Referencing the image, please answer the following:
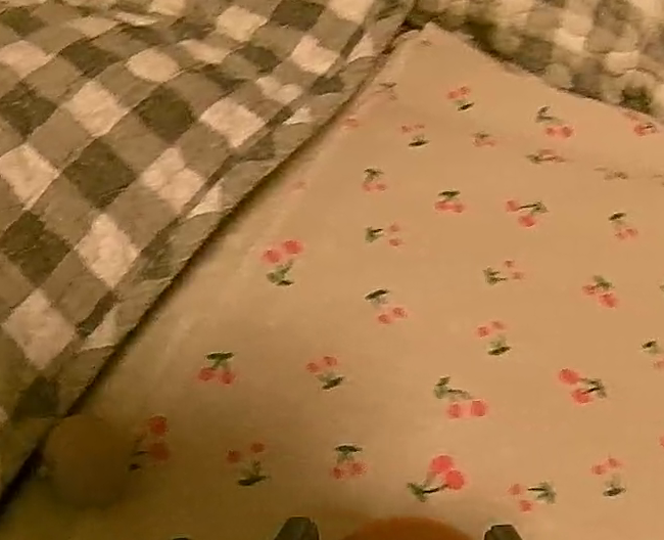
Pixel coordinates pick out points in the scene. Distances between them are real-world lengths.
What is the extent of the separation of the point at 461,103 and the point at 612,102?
83 mm

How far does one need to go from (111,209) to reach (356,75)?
0.379 feet

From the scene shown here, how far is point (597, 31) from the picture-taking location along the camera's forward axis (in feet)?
1.100

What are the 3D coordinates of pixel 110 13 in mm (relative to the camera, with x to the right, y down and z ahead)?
(-84, -98, 270)

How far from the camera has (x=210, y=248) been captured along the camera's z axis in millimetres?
264

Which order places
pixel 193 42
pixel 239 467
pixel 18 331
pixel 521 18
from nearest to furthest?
pixel 18 331
pixel 239 467
pixel 193 42
pixel 521 18

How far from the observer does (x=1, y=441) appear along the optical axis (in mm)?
185

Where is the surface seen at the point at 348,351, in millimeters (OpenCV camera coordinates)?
(5, 26, 248)

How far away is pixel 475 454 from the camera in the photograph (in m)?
0.233

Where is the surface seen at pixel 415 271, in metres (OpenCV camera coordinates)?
(0.030, 0.000, 0.273)

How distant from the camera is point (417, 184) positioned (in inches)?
11.75

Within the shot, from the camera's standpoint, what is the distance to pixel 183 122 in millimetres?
234

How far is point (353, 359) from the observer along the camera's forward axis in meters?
0.247

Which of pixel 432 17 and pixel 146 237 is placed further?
pixel 432 17

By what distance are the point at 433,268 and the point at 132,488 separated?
13.2 cm

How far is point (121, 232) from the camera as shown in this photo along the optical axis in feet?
0.705

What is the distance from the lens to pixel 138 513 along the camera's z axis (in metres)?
0.203

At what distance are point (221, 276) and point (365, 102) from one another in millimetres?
112

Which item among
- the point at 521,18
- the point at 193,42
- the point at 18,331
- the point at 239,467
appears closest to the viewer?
the point at 18,331

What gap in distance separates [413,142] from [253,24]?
0.267ft

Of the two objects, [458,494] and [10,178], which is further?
[458,494]

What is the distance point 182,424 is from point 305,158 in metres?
0.122
